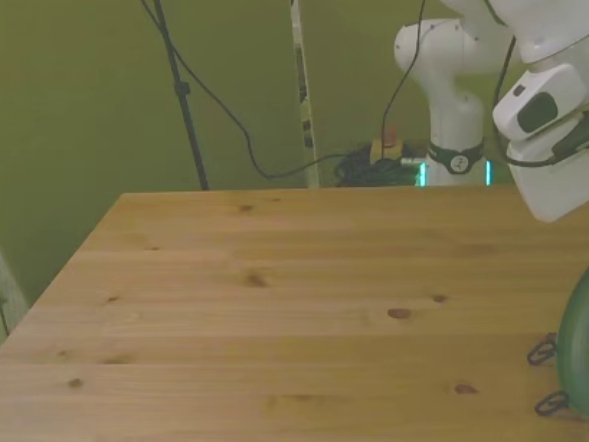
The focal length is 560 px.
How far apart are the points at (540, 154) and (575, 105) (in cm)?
4.9
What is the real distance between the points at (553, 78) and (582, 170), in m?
0.085
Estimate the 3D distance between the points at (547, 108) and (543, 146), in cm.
3.3
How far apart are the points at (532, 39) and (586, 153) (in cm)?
10.3
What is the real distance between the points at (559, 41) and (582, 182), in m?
0.119
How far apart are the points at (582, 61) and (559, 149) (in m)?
0.075
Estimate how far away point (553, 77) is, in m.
0.413
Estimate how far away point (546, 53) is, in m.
0.412
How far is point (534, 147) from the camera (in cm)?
44.1
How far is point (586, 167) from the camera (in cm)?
45.4
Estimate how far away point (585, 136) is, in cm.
44.8
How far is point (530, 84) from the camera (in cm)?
44.0
